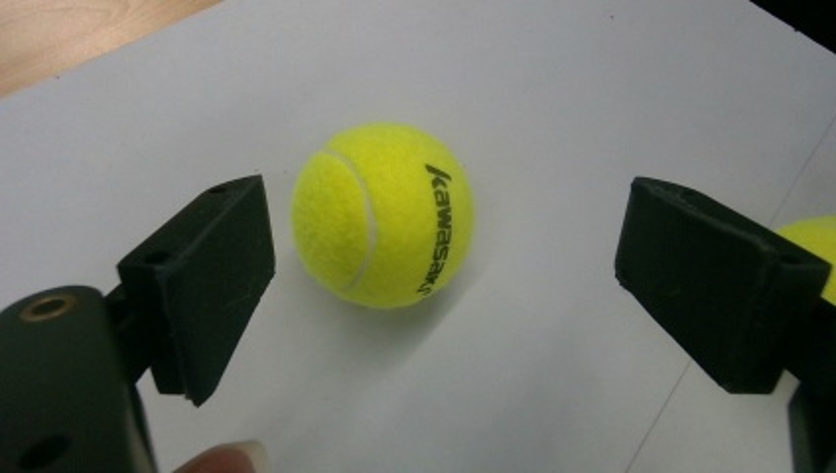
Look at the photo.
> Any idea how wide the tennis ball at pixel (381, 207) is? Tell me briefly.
Width-wise, the tennis ball at pixel (381, 207) comes in at 60mm.
